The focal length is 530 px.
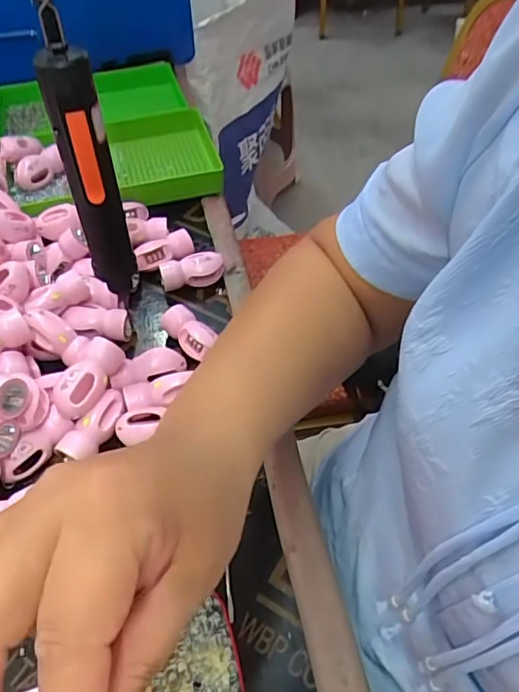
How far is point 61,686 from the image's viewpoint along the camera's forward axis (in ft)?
0.499

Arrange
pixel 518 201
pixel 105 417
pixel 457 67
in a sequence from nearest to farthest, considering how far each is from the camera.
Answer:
pixel 518 201
pixel 105 417
pixel 457 67

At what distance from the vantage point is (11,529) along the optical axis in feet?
0.576

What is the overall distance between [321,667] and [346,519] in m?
0.108

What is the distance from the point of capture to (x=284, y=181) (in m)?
1.823

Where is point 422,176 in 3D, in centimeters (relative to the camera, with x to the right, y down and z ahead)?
(8.7, -9.1, 28.4)

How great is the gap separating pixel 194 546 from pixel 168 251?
1.365 ft

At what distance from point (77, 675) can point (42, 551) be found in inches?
1.46

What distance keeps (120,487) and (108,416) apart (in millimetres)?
261

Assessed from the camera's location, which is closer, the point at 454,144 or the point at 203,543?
the point at 203,543

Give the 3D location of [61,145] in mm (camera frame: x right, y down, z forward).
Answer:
(-129, -130, 346)

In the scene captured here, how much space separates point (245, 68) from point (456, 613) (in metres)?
1.035

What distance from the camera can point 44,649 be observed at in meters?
0.155

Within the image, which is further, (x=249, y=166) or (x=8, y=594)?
(x=249, y=166)

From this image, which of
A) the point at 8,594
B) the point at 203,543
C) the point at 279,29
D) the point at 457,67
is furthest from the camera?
the point at 279,29

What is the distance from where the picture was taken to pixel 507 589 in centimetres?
22.3

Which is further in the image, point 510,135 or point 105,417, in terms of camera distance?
point 105,417

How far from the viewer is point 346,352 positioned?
35.5cm

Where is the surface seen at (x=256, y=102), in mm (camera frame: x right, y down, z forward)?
(-7, -507, 1112)

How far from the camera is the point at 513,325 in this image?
23.2 cm

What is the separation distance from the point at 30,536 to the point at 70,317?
0.343m

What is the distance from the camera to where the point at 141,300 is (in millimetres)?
547

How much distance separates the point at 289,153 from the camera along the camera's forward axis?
181.8cm
